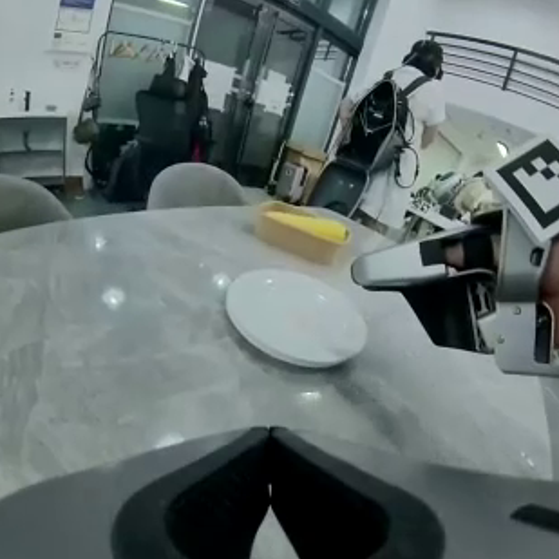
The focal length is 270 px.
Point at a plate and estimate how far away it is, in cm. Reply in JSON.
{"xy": [297, 317], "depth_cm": 30.7}
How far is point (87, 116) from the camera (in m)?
2.02
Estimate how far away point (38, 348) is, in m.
0.19
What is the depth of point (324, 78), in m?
3.35
